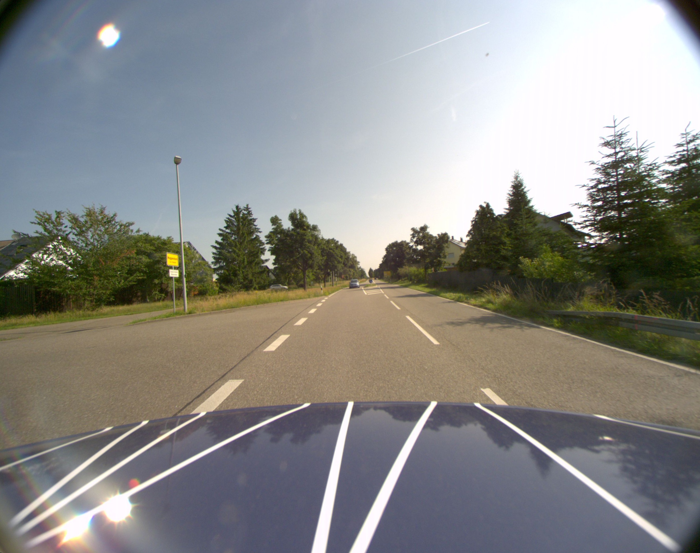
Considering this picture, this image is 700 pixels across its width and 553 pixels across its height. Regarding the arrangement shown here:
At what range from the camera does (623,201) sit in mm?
8632

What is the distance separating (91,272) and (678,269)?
3220 cm

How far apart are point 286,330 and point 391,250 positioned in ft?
166

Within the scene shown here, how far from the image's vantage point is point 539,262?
1216 cm

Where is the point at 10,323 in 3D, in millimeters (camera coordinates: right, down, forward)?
(-19923, 2607, 14351)

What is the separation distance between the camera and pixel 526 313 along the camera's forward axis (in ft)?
25.9

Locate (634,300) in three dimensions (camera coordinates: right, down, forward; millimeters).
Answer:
(9121, 685, 7919)

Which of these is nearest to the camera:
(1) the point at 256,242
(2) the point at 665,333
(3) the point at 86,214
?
(2) the point at 665,333

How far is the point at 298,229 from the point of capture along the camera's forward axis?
28.5m

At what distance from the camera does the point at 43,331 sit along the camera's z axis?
41.0 ft

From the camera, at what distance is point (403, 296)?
58.9ft

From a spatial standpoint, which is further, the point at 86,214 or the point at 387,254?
the point at 387,254

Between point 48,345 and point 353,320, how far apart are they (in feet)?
33.8

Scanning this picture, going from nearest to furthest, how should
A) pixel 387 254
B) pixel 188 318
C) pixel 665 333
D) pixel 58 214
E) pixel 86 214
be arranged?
pixel 665 333 → pixel 188 318 → pixel 58 214 → pixel 86 214 → pixel 387 254

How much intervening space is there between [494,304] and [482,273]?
8.05m

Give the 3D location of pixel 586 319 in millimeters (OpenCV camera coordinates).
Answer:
(5691, 984, 5956)

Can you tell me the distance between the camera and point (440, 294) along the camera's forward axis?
1696cm

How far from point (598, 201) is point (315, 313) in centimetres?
1246

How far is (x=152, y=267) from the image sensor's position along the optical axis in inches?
1122

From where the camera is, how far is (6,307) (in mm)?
18280

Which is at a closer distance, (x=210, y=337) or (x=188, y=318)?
(x=210, y=337)

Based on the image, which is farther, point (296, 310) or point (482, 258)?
point (482, 258)

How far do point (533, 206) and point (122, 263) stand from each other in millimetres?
33696
